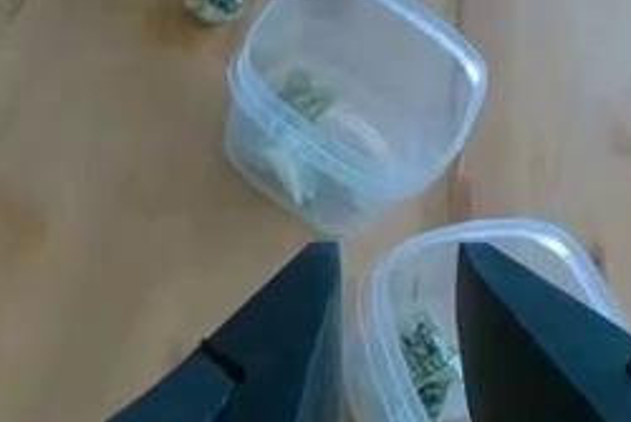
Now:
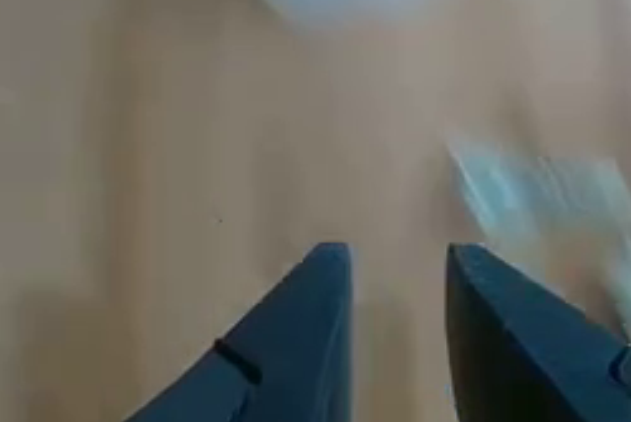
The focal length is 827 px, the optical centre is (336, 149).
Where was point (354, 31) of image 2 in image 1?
out of view
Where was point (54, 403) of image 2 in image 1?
out of view
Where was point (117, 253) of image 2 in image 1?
out of view
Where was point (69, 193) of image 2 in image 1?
out of view
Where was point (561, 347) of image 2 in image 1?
on the gripper
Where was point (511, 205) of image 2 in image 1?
out of view
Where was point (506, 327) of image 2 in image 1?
on the gripper
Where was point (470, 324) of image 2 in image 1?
on the gripper
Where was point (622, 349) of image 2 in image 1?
on the gripper
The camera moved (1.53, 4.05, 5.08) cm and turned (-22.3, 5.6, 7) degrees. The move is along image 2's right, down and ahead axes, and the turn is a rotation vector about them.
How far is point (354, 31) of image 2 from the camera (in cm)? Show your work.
Match in image 1: out of view, so can't triangulate
Estimated depth ≈ 24.4 cm
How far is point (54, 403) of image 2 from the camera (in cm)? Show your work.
Match in image 1: out of view, so can't triangulate
Estimated depth ≈ 18.6 cm
